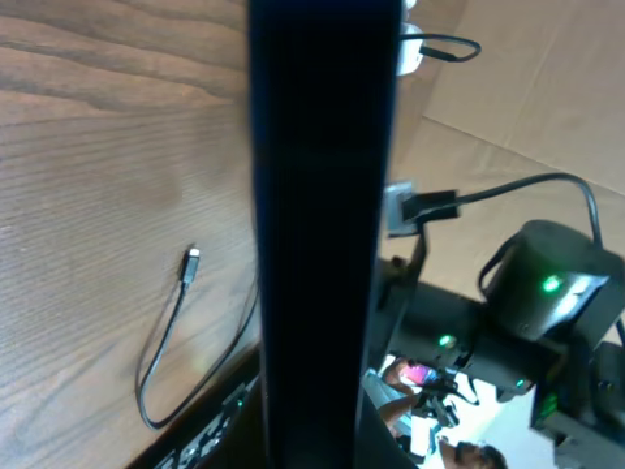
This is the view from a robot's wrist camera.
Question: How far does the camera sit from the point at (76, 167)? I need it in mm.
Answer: 221 mm, roughly.

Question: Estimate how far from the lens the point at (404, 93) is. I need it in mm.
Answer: Maybe 693 mm.

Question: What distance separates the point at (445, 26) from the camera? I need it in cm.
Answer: Around 73.8 cm.

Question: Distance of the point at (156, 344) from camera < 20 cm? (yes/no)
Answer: no

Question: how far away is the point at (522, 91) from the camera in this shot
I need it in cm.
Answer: It's roughly 77.9 cm from the lens.

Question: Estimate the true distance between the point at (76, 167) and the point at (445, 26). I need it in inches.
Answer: I'd say 27.9 in.

